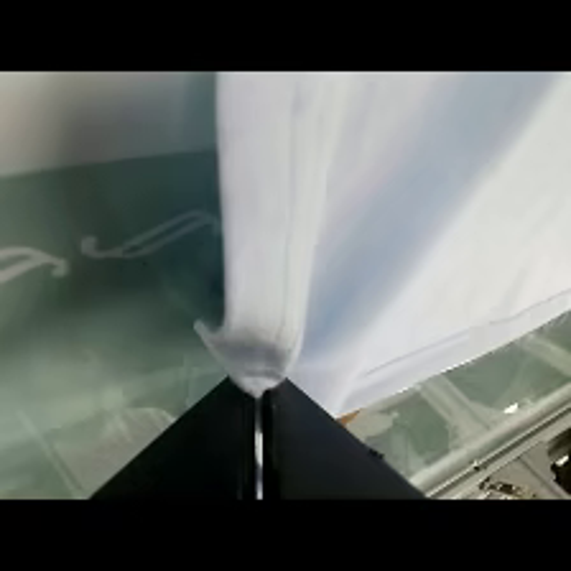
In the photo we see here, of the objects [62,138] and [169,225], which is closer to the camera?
[62,138]

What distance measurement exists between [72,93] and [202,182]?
1.32 inches

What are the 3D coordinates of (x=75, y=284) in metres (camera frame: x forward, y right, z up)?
(0.124, -0.039, 0.002)

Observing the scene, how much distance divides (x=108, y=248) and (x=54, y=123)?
0.097ft

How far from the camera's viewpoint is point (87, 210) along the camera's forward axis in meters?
0.114

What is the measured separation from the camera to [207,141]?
118 mm

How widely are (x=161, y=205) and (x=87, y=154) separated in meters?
0.020

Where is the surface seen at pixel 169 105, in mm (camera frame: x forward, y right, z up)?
(109, -17, 34)

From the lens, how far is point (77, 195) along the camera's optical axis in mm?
111

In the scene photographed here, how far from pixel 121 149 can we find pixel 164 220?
0.066 feet

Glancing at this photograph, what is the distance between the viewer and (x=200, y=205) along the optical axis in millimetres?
128

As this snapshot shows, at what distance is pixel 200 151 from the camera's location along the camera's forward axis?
0.119 metres

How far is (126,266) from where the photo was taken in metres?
0.128

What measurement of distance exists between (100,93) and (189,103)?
1.7 centimetres

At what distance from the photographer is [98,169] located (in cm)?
10.9

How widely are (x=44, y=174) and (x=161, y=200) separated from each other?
0.024m

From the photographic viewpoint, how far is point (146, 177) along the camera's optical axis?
11.6 centimetres

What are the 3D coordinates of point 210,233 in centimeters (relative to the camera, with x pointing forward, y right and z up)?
(13.5, -1.2, 1.4)

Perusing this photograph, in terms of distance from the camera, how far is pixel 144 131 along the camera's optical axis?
0.109m

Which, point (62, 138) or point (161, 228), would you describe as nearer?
point (62, 138)
